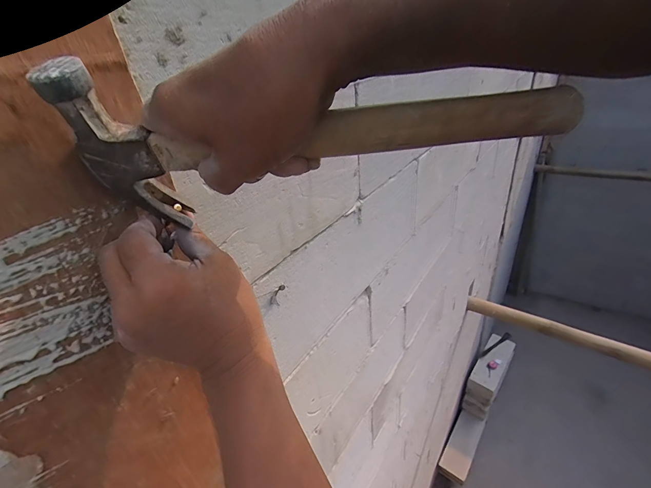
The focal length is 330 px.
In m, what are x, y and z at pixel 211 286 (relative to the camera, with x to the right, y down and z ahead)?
(-0.081, 0.030, 0.235)

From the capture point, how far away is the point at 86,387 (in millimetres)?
270

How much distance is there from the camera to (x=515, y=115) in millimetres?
208

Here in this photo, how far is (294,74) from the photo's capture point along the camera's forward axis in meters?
0.16

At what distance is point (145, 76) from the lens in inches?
10.16

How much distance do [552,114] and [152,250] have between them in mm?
271

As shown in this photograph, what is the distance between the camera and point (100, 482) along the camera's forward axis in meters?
0.30

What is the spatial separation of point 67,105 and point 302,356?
0.47m

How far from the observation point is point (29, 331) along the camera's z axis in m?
0.23

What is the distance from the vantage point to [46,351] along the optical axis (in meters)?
0.24

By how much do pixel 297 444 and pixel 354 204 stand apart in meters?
0.41

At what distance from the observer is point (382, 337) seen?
0.87 m

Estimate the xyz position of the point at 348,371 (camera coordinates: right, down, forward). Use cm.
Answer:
(5.2, 28.5, 74.4)

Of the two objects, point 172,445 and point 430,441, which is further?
point 430,441

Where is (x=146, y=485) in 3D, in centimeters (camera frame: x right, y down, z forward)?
(-18.5, 25.0, 34.4)

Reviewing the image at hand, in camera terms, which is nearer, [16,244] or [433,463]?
[16,244]

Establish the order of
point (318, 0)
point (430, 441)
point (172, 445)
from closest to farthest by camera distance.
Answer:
point (318, 0)
point (172, 445)
point (430, 441)

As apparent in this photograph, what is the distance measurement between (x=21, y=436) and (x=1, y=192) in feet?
0.58

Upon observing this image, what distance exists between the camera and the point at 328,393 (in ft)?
2.21

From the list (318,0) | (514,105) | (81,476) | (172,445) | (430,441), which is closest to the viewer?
(318,0)

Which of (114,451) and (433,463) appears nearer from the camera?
(114,451)

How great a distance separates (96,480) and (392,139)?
0.38 metres

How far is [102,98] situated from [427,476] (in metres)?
2.85
